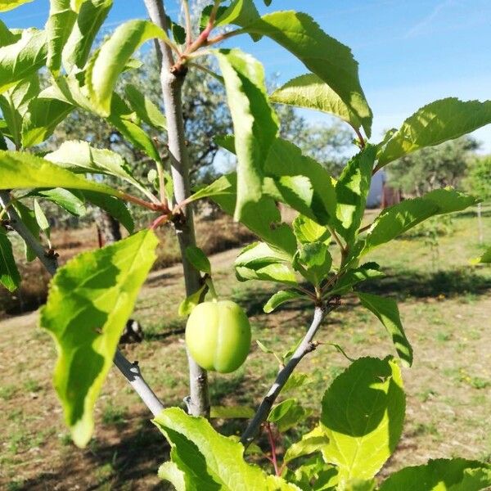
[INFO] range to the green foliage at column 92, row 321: 11.5 inches
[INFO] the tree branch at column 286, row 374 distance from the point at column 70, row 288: 6.3 inches
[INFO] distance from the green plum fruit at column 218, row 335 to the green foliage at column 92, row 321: 3.3 inches
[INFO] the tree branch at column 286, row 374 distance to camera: 16.5 inches
